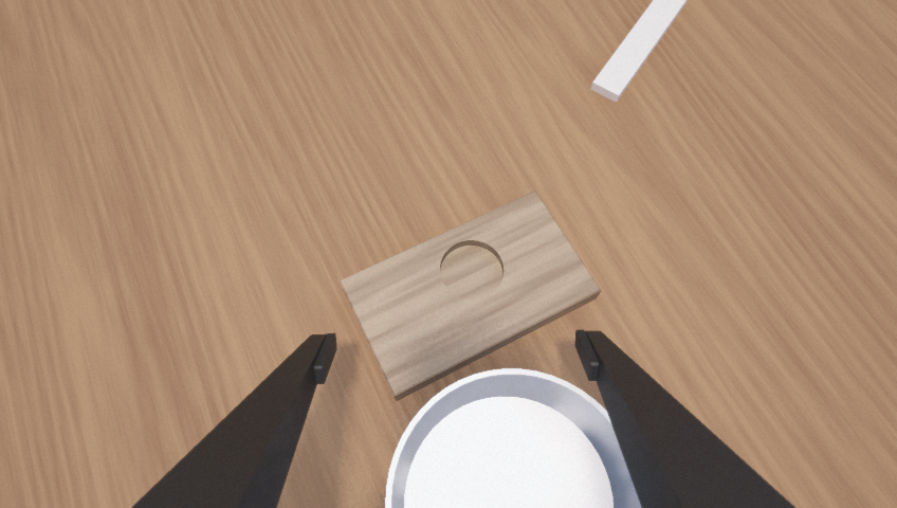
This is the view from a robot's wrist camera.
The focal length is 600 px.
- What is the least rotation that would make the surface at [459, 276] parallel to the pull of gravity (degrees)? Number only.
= 90
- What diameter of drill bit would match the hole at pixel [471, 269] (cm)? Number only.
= 2.2
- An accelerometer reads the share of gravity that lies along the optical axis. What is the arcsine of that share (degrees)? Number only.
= 66
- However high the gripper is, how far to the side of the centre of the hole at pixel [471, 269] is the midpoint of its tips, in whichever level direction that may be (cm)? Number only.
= 3.2
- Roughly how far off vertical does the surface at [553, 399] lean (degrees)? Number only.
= 7
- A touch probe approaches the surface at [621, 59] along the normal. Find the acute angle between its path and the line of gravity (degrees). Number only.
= 0
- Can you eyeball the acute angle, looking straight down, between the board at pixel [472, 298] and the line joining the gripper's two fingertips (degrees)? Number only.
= 27
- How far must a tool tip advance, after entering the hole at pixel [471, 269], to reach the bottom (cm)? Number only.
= 0.4
